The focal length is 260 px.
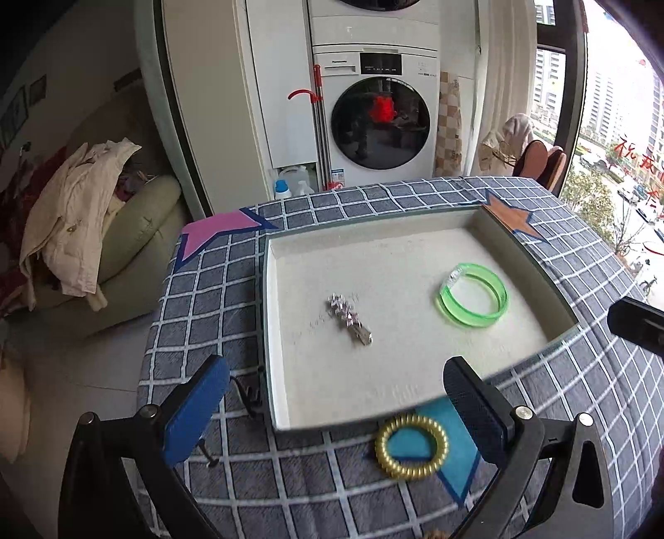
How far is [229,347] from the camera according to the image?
8.99 inches

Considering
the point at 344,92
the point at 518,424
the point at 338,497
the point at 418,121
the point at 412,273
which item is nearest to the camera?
the point at 518,424

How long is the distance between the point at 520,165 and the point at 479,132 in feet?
1.30

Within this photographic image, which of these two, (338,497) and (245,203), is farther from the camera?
(245,203)

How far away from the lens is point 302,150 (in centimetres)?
113.4

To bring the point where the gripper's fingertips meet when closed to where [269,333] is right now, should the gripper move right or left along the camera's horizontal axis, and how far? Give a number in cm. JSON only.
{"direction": "left", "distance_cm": 5.4}

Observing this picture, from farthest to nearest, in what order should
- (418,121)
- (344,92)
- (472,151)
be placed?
(472,151), (418,121), (344,92)

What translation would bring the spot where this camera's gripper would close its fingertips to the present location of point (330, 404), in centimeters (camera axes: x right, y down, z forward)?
(-0.3, 5.9, 5.4)

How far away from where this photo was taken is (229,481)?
143mm

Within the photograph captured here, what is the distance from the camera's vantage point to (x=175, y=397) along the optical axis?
70 millimetres

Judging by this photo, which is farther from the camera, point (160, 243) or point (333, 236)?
point (160, 243)

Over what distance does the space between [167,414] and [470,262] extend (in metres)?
0.31

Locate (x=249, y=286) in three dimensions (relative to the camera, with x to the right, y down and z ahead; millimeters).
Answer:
(-97, 3, 281)

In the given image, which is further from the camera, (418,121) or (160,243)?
(418,121)

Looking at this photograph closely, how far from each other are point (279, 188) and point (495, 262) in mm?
1069

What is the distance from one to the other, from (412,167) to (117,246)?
1371 mm

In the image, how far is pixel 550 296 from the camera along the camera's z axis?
0.20 meters

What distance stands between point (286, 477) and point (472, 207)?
1.207 feet

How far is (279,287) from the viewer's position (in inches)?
10.72

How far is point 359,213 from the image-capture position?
0.36 meters

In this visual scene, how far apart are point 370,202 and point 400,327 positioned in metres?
0.23

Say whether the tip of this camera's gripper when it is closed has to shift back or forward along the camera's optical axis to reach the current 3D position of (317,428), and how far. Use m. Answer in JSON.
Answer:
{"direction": "forward", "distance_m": 0.019}

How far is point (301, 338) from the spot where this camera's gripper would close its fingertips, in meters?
0.10

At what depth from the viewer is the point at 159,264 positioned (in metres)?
0.72

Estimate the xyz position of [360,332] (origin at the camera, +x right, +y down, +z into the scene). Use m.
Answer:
(0.023, 0.043, 0.224)

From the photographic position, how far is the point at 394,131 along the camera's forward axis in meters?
1.06

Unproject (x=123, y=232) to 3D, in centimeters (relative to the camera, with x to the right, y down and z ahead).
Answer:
(-67.7, -16.3, 60.0)
